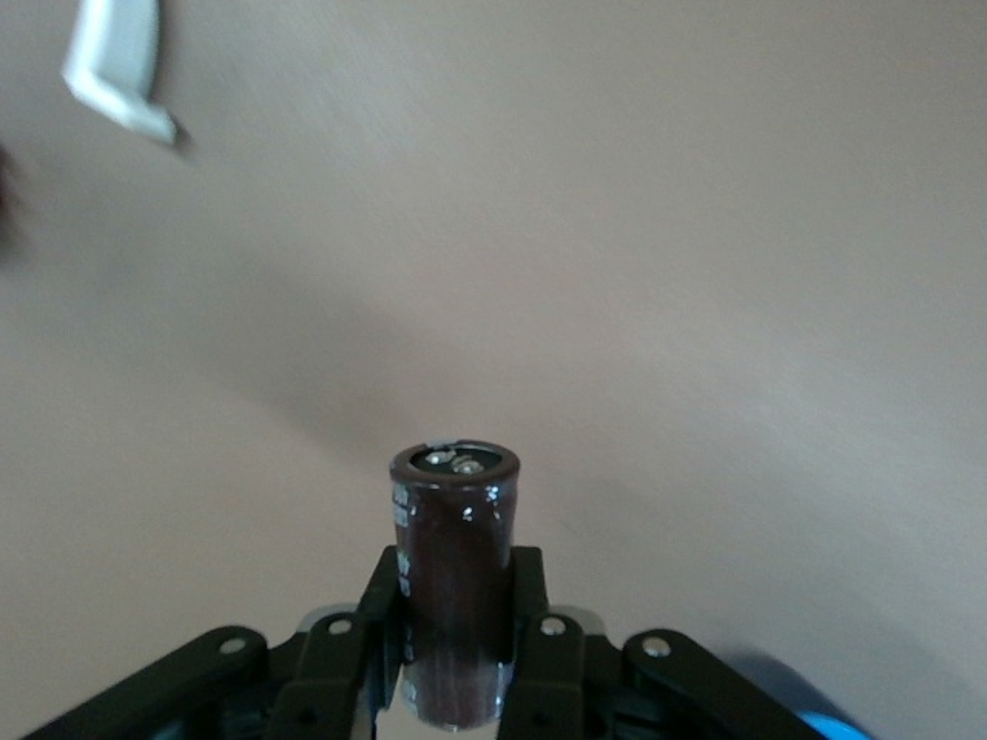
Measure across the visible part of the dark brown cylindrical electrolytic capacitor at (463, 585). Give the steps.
Physical span ~ 2.5 cm
Opposite edges: (401, 585), (511, 585)
Span in the image = 511 - 401 = 110 px
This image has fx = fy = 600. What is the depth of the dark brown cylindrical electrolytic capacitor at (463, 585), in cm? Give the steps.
Distance from the camera = focal length * physical span / span in the image = 600 * 2.5 / 110 = 13.6 cm
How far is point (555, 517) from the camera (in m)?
0.259
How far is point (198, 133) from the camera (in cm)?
23.6
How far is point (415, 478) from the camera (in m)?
0.128
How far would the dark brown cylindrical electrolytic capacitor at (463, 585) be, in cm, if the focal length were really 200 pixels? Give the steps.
Distance from the camera = focal length * physical span / span in the image = 200 * 2.5 / 110 = 4.5 cm
